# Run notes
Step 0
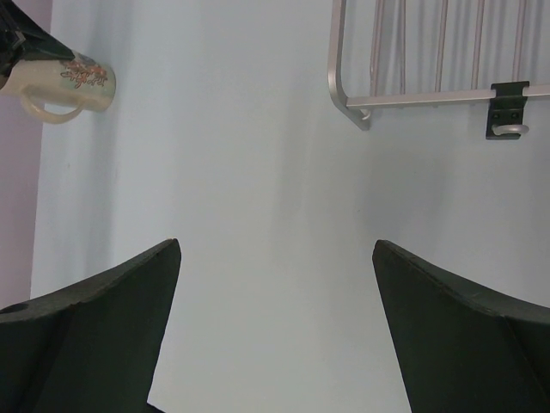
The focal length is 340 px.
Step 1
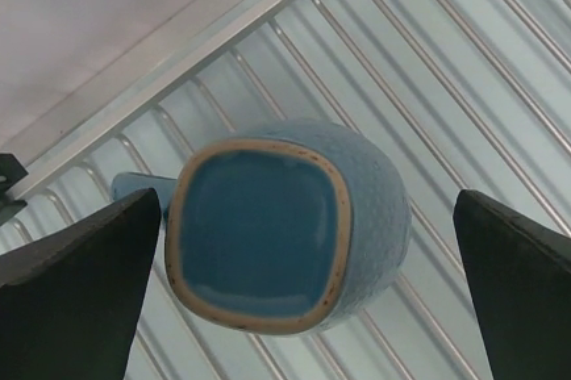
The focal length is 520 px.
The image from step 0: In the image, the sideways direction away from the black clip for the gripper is left.
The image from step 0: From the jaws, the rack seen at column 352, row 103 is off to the right as seen in the photo.
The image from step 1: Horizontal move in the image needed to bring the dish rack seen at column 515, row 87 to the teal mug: left.
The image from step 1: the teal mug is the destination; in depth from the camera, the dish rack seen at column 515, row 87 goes closer
